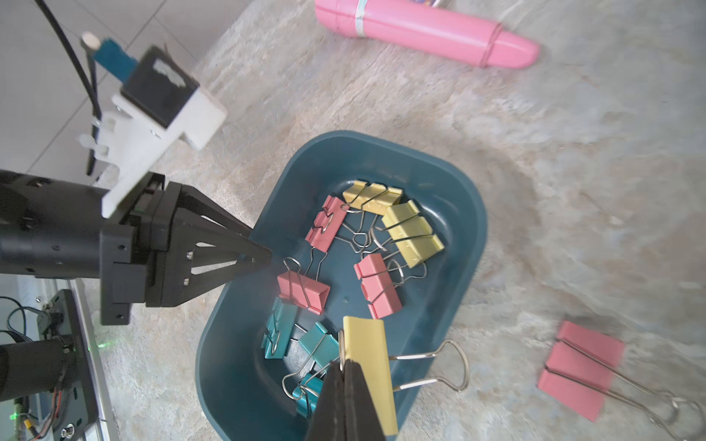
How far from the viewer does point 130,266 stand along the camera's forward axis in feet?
0.461

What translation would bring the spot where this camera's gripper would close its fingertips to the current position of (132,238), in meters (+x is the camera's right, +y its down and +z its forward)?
(-0.117, -0.048, 0.041)

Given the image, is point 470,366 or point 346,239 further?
point 346,239

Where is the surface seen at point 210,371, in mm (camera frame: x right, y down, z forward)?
(-113, 111, 213)

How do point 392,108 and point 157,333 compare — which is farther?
point 157,333

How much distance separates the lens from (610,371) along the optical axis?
0.150 meters

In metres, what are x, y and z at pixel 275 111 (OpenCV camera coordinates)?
(-0.086, -0.148, 0.321)

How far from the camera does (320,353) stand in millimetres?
226

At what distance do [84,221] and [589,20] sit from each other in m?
0.411

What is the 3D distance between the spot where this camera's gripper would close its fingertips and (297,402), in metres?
0.173

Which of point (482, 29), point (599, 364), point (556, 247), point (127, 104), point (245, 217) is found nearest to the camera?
point (127, 104)

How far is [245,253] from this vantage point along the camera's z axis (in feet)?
0.634

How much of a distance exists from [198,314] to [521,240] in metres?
0.347

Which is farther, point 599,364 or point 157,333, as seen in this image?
point 157,333

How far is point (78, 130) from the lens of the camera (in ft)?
1.433

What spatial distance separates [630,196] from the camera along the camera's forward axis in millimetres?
184

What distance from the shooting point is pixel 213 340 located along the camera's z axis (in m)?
0.215

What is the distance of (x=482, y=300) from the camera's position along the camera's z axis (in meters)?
0.203

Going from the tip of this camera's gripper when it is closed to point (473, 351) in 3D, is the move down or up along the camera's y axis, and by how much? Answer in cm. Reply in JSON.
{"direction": "down", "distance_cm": 3.8}

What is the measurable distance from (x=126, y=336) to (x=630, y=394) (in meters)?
0.517

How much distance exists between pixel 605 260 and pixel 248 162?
35.9 centimetres

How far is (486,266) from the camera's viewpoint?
207 mm

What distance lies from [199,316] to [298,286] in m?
0.152

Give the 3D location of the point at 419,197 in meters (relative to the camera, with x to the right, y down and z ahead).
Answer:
(0.070, -0.030, 0.225)

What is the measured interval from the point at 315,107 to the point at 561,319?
304 millimetres

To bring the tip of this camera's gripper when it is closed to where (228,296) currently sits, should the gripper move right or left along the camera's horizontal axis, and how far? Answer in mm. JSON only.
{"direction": "left", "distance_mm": 99}

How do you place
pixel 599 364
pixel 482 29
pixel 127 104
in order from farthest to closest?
1. pixel 482 29
2. pixel 599 364
3. pixel 127 104
